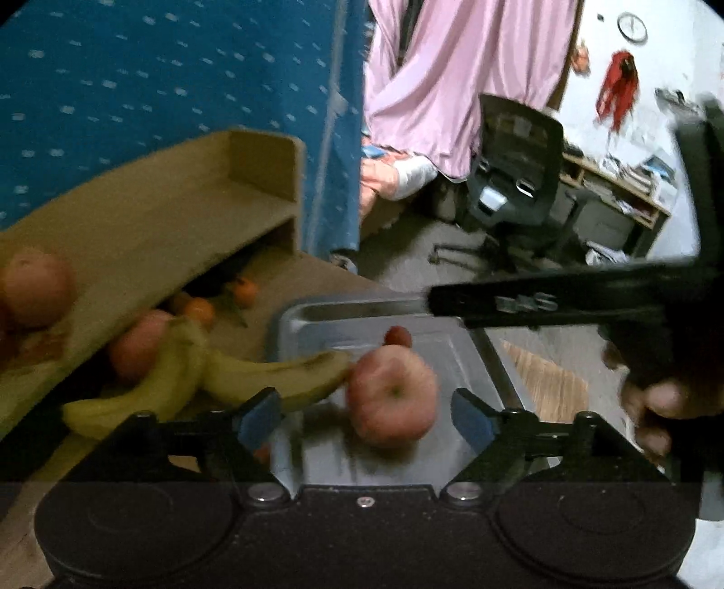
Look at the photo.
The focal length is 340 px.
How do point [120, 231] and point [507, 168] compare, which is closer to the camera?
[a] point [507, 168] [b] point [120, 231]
b
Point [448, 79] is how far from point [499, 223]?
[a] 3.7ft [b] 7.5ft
a
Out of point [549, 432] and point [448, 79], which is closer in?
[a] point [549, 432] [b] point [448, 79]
a
